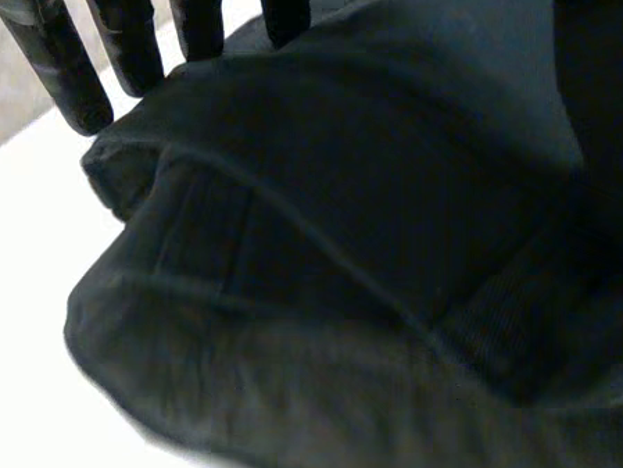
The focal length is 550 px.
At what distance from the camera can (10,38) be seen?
1.941ft

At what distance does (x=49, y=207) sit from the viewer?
35.1cm

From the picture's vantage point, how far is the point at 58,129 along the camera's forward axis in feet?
1.687

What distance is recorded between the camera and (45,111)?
628 millimetres

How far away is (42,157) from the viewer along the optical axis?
0.462 metres

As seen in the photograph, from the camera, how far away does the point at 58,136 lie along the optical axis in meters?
0.492
